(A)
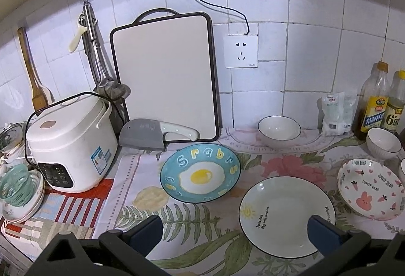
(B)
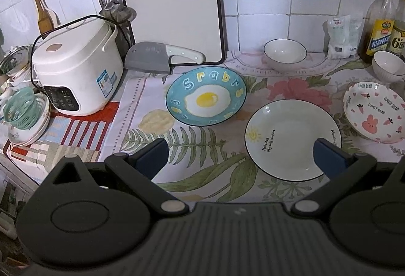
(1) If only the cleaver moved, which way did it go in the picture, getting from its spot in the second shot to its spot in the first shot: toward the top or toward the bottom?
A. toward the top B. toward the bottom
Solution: B.
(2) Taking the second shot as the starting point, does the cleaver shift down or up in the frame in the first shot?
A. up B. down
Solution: B.
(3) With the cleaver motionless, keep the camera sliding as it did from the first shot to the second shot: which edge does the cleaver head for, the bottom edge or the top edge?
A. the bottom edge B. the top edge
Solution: B.
